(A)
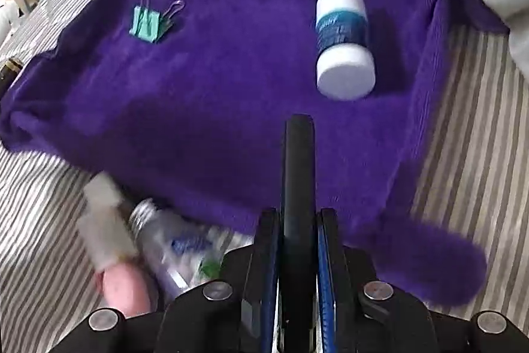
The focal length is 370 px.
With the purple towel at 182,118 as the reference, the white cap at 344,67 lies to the right in the picture.
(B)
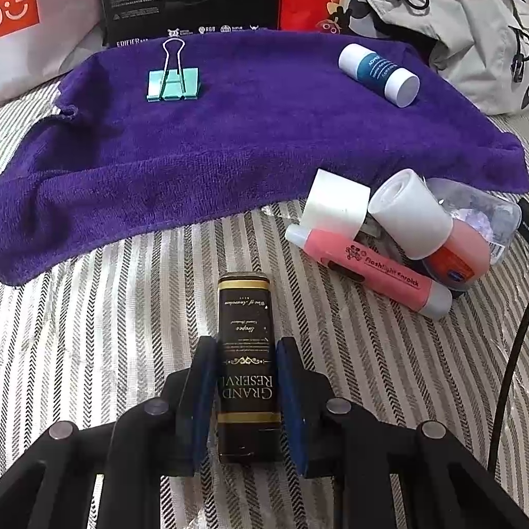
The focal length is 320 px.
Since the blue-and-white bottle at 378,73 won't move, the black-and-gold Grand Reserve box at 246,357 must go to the right in the image to meet it.
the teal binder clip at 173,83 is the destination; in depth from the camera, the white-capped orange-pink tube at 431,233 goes farther
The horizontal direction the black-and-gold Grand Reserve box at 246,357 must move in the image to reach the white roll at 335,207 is right.
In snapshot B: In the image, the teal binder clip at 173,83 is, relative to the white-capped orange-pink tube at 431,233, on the left.
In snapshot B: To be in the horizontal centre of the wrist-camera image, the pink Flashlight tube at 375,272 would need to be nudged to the left.
